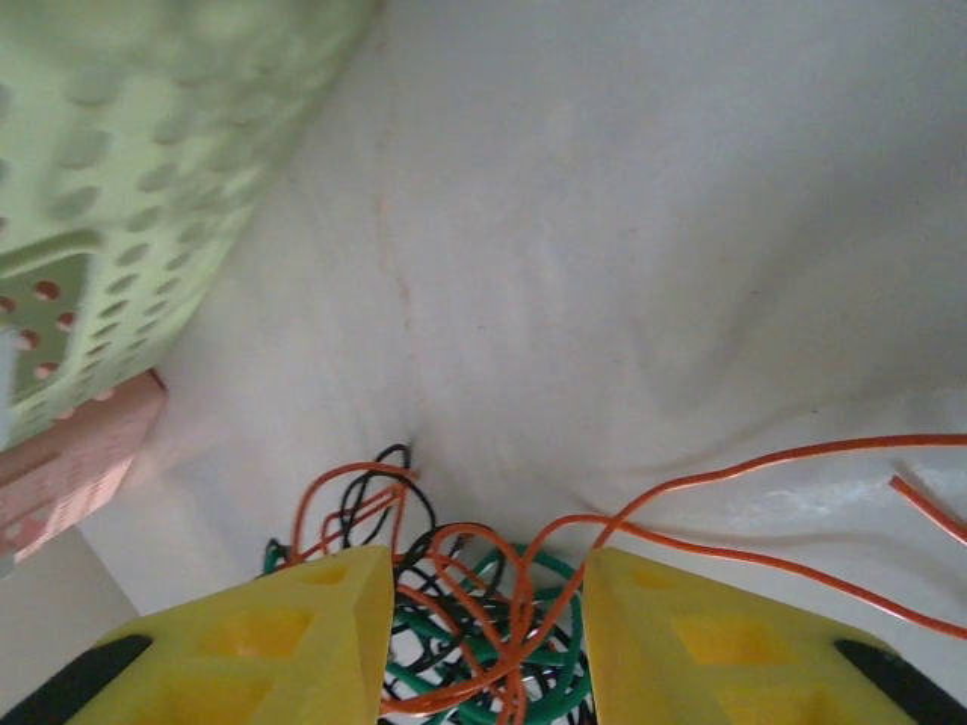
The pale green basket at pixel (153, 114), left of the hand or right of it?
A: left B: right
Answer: A
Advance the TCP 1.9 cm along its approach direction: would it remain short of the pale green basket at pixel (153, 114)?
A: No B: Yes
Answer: B
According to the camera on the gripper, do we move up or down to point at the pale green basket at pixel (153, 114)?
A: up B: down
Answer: A
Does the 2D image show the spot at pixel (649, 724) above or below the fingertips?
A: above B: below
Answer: B
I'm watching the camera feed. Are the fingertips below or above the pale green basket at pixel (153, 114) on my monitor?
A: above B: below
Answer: B
